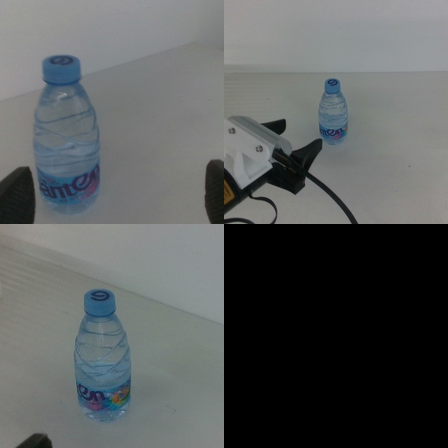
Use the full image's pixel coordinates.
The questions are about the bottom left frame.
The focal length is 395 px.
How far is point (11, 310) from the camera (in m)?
0.667
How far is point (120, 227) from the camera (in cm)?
65.8
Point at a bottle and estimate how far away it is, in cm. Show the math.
Position in the image: (103, 359)
Edge pixels: (74, 355), (130, 355)
Size in the image = 130 - 74 = 56 px
Real size ≈ 6.2 cm
Distance from the camera = focal length × real size / size in the image = 395 × 6.2 / 56 = 43.7 cm
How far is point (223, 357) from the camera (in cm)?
59.0
